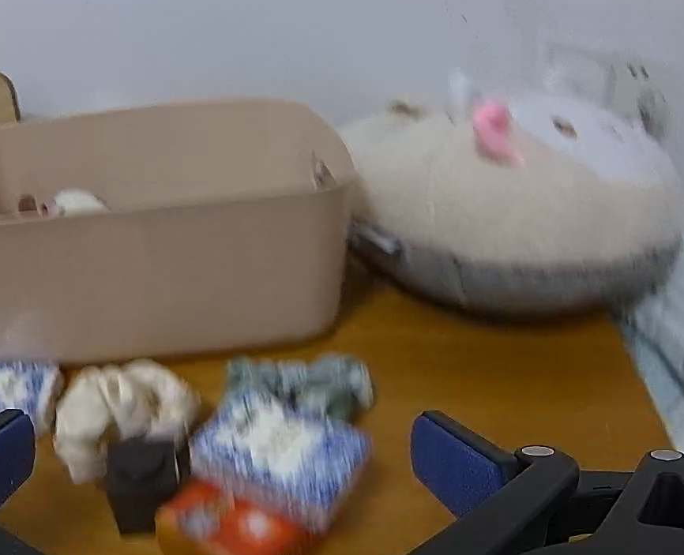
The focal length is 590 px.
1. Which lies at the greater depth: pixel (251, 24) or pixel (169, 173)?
pixel (251, 24)
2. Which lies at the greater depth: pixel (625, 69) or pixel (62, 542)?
pixel (625, 69)
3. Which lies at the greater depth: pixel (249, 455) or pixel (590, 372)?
pixel (590, 372)
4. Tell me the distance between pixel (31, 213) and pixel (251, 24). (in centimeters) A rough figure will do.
about 30 centimetres
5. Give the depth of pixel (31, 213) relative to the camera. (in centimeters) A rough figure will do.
about 41 centimetres
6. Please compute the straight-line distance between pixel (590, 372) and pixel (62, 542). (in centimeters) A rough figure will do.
about 34 centimetres
